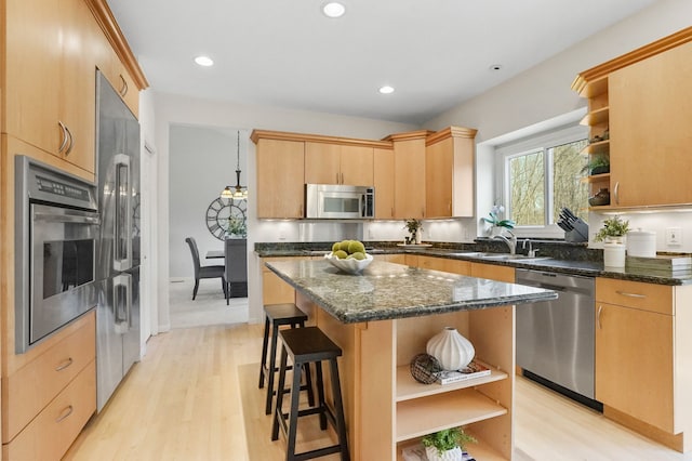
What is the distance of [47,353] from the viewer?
146 cm

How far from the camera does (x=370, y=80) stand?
3494mm

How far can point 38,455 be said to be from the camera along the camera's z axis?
1394 mm

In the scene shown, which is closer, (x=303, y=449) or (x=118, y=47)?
(x=303, y=449)

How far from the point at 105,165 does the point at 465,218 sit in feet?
11.2

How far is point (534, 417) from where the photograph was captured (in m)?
2.05

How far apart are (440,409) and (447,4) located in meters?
2.37

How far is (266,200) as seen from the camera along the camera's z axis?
4.00 meters

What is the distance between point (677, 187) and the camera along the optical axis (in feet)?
6.33

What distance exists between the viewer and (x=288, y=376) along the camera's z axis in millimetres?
2627

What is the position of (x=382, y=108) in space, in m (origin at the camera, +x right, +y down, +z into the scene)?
(0.44, -1.49, 4.33)

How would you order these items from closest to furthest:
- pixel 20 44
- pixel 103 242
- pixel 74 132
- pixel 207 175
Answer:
pixel 20 44 < pixel 74 132 < pixel 103 242 < pixel 207 175

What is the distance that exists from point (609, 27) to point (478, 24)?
949 mm

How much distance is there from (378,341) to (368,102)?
340 cm

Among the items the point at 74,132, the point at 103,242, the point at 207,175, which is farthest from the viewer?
the point at 207,175

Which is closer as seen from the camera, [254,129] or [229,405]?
[229,405]

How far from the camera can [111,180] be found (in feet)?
7.07

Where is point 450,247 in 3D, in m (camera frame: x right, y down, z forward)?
(1.26, 0.20, 4.28)

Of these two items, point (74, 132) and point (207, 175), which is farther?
point (207, 175)

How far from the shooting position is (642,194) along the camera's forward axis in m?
2.09

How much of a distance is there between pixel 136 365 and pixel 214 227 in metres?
5.78

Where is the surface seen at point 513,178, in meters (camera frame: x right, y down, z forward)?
(1.81, -0.57, 3.82)

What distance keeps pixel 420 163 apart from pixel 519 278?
217cm
